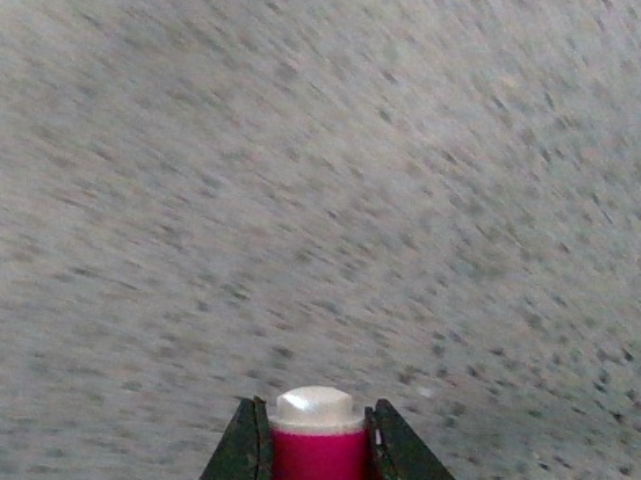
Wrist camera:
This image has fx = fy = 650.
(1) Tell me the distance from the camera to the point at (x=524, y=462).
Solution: 12.9 cm
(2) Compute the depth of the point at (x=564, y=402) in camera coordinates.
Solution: 13.1 cm
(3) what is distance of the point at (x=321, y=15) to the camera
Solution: 16.4 cm
